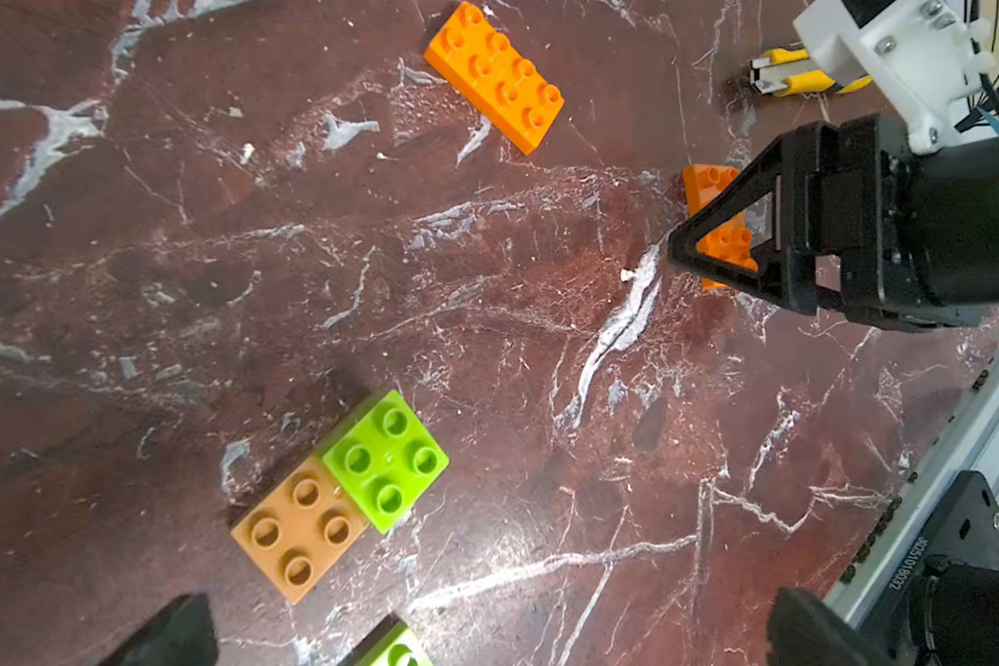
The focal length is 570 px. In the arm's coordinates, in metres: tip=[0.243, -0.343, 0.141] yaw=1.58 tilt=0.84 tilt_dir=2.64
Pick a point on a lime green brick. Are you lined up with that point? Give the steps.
Lime green brick: pixel (385, 457)
Spot straight below the gripper: (326, 527)
Gap right in the image: about 0.014 m
Gap up in the image: about 0.021 m
Image right, in the arm's axes = (cos(yaw), sin(yaw)) = (cos(1.58), sin(1.58)) = (-0.009, 1.000)
Image up, in the arm's axes = (-sin(yaw), cos(yaw)) = (-1.000, -0.009)
Move = gap right * image right + gap up * image up = 0.014 * (-0.009, 1.000) + 0.021 * (-1.000, -0.009) = (-0.021, 0.014) m
Target = tip + move = (0.243, -0.343) + (-0.021, 0.014) = (0.222, -0.329) m
Distance to move = sqrt((-0.021)^2 + 0.014^2) = 0.025 m
Lined up (within 0.02 m)? 0.025 >= 0.02, so no
